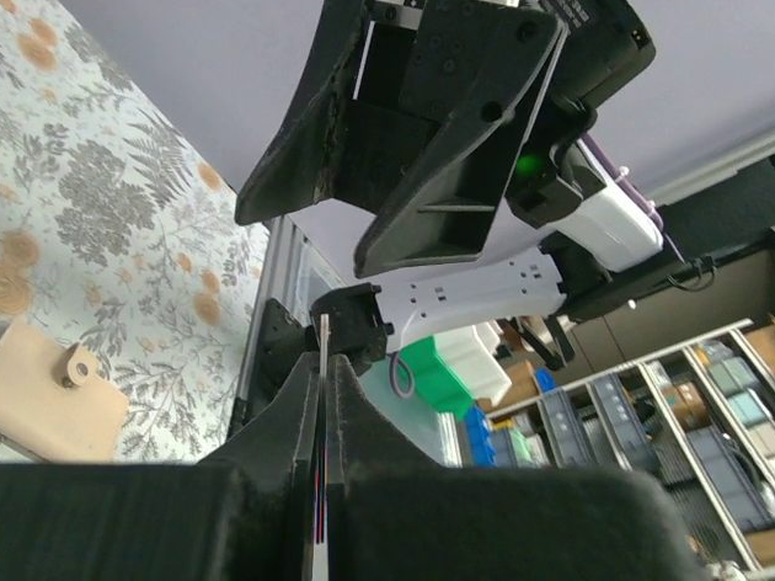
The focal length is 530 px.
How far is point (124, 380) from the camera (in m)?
0.434
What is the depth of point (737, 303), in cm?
384.5
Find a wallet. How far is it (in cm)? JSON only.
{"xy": [37, 393], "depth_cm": 34.8}
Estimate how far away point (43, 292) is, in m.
0.406
